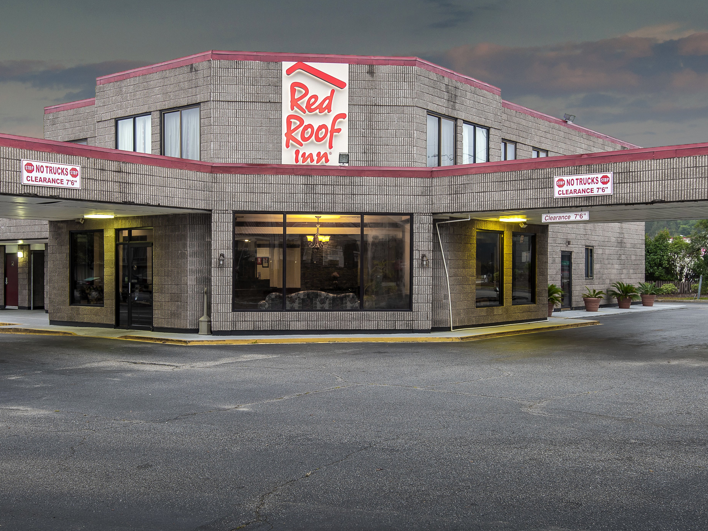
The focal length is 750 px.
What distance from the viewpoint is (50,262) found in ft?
81.4

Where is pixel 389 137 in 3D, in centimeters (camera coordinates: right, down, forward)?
(105, -384, 2284)

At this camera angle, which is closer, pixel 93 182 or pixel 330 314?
pixel 93 182

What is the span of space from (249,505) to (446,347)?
13.1 m

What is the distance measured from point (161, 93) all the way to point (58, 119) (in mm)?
5829

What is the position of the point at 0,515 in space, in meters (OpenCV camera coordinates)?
(-2.75, 1.94, 5.73)

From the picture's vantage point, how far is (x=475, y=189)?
20.7m

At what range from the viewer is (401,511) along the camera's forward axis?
5.96m

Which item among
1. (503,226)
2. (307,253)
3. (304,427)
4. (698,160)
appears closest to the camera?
(304,427)

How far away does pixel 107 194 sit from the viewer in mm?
17996

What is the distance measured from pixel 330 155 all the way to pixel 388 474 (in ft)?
53.9

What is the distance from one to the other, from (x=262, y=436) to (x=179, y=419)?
155cm

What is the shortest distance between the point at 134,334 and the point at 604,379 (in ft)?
42.1

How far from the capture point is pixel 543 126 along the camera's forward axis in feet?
101

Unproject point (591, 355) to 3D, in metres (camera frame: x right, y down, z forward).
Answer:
(5.38, 2.05, 17.22)

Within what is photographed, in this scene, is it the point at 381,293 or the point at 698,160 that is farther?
the point at 381,293

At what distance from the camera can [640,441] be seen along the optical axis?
8.47 m

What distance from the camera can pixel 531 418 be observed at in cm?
975

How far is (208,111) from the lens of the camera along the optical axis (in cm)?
2231

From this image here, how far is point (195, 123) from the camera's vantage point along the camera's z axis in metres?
22.8

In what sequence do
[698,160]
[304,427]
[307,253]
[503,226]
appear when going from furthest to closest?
[503,226]
[307,253]
[698,160]
[304,427]

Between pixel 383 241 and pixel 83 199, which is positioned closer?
pixel 83 199

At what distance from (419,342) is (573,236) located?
17105 mm
